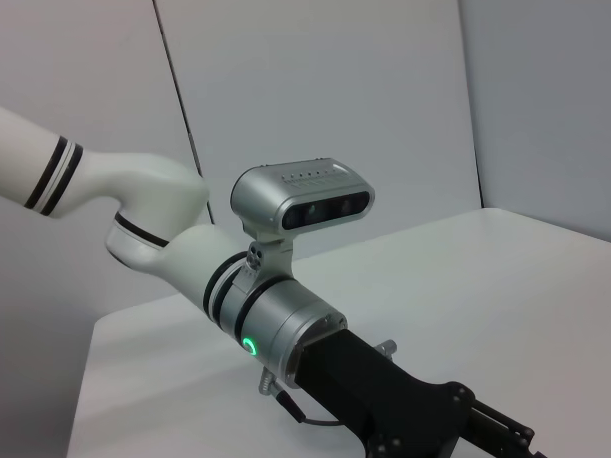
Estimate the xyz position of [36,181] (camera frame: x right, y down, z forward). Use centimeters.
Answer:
(-18.7, -3.3, 42.7)

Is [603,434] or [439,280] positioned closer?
[603,434]

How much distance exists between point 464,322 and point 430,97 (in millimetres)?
386

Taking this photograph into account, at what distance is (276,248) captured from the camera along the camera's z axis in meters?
0.41

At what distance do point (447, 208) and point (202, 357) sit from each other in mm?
457

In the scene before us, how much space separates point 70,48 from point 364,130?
0.38 metres

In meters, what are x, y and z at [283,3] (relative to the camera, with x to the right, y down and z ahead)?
(-0.027, -0.281, 0.758)

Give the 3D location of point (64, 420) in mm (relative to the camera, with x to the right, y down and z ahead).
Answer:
(-317, 252, 811)

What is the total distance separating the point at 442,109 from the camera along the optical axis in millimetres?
859

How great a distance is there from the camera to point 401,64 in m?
0.82

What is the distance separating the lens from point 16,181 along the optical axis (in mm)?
424

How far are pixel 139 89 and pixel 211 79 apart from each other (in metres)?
0.09

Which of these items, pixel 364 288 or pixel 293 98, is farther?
pixel 293 98

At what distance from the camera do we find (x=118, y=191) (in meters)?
0.46

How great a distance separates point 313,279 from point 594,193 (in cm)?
34.9

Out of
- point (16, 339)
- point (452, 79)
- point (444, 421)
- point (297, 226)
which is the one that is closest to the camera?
point (444, 421)

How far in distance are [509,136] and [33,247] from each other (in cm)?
62.6

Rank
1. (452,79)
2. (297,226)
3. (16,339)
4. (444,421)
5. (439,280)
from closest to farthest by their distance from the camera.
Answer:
(444,421) < (297,226) < (439,280) < (16,339) < (452,79)

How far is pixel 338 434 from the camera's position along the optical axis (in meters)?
0.45

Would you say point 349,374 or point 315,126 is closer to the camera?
point 349,374

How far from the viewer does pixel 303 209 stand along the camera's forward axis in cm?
38.1

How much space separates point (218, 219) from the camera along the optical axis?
810 mm

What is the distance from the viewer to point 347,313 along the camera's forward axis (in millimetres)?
652
